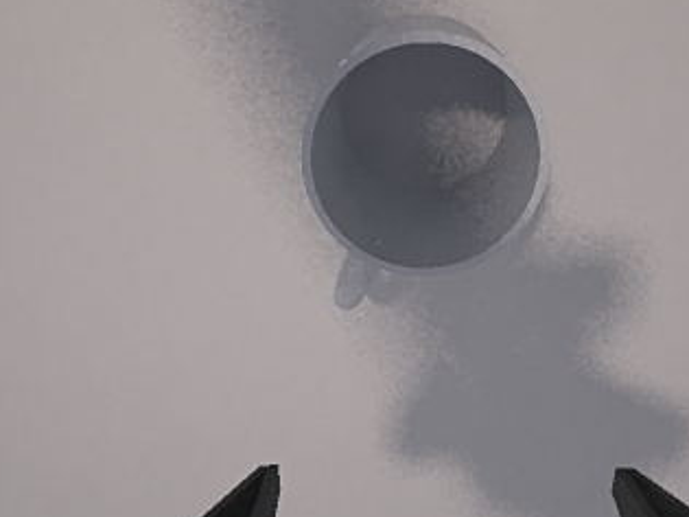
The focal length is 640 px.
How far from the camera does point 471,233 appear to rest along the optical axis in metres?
0.230

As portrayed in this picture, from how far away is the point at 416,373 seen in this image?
33.6cm

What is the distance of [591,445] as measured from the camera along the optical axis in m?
0.343

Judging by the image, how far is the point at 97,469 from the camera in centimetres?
38.7

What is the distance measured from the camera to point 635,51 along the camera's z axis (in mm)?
262

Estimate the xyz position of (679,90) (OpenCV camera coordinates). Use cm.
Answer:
(14.3, -7.1, 26.6)

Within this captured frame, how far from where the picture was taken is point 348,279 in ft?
0.764

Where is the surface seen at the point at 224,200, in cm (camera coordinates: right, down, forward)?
(-5.6, -2.7, 30.9)

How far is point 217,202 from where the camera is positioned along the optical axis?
31.0 cm

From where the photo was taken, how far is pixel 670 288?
302 millimetres

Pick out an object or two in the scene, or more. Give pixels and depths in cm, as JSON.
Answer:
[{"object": "mug", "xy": [423, 152], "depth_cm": 28.5}]
